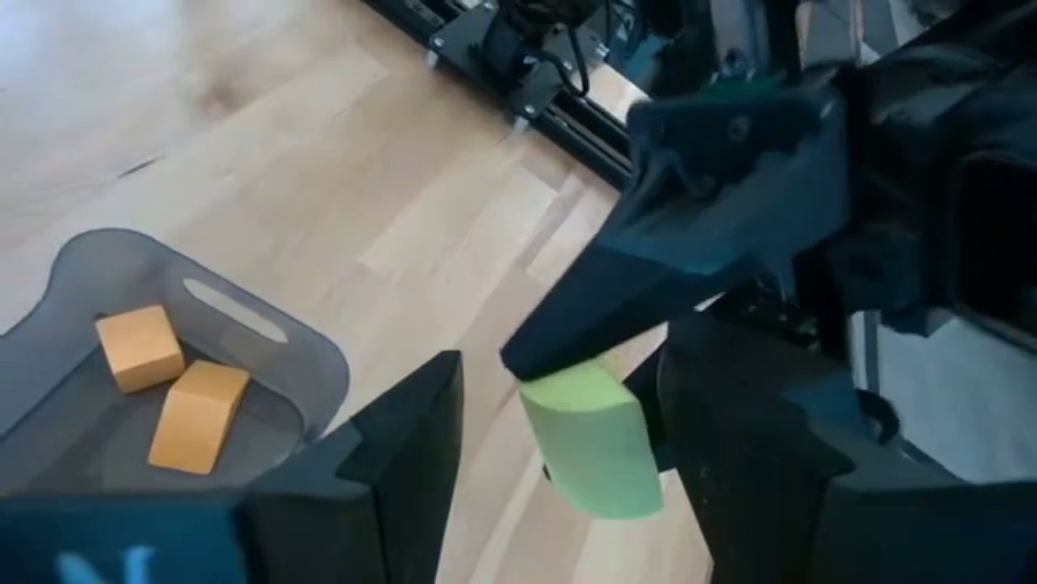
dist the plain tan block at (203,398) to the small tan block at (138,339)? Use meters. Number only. 0.044
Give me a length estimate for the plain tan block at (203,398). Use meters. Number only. 0.056
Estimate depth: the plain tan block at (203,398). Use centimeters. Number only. 26.8
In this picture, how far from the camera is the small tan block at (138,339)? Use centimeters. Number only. 26.5
